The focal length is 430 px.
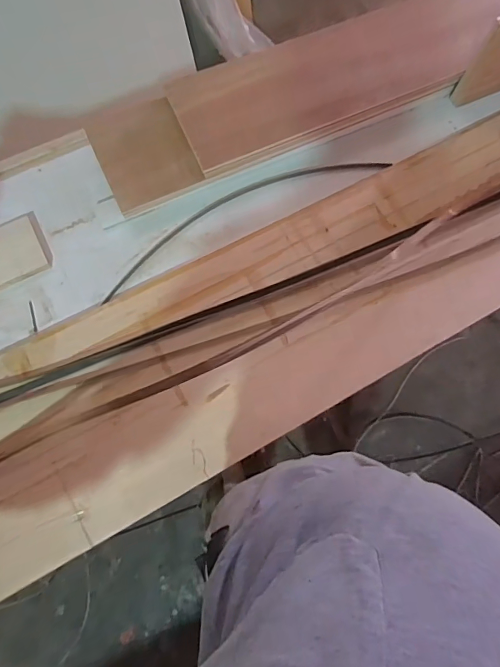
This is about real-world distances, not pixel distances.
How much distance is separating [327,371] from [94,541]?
1.401 feet

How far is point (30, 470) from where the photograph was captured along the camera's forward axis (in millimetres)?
645

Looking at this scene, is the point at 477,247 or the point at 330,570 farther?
the point at 477,247

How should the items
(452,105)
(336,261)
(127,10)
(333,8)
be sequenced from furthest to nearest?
(333,8) > (127,10) > (452,105) > (336,261)

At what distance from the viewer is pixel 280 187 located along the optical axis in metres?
0.776

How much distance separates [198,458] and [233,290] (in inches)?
10.50

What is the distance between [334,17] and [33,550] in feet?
7.165

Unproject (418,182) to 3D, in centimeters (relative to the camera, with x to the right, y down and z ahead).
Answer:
(31.2, -28.6, 78.0)

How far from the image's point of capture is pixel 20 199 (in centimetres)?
77.1

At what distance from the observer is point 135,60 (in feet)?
4.232

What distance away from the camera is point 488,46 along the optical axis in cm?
74.0

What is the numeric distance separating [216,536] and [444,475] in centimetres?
116.1

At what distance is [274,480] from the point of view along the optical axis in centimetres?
54.3

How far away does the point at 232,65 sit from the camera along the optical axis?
0.679 metres

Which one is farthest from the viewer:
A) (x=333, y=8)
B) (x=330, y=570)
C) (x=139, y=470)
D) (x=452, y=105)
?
(x=333, y=8)

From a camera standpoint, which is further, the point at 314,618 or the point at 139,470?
the point at 139,470

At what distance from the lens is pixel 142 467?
2.153 feet

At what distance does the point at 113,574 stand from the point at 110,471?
36.15 inches

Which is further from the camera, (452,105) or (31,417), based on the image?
(452,105)

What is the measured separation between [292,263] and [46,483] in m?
0.505

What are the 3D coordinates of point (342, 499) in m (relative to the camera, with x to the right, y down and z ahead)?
(0.079, 0.139, 0.389)

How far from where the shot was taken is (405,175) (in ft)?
2.549

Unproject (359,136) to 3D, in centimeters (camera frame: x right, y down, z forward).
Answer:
(20.1, -36.7, 76.2)
